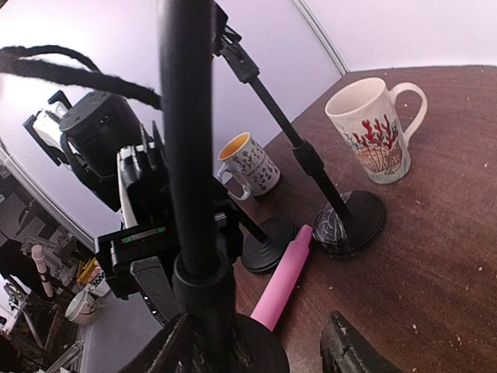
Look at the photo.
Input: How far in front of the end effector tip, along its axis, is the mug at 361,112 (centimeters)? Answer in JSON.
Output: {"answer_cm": 24.1}
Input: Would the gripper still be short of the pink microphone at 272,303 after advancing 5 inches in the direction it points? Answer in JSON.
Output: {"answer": true}
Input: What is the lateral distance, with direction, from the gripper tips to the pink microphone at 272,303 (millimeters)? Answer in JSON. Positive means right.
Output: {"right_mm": 23}
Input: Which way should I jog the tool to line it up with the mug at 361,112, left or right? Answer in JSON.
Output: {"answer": "right"}
